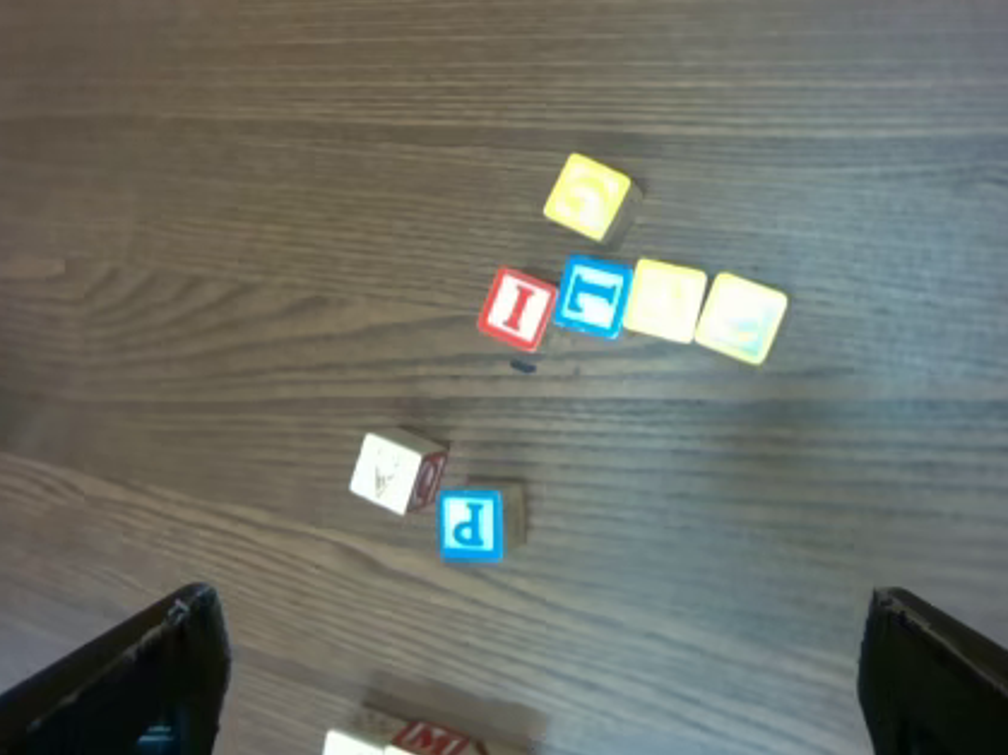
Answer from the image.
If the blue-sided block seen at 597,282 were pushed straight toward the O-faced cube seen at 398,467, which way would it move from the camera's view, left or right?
left

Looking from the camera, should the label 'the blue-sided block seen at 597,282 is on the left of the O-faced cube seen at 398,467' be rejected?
yes

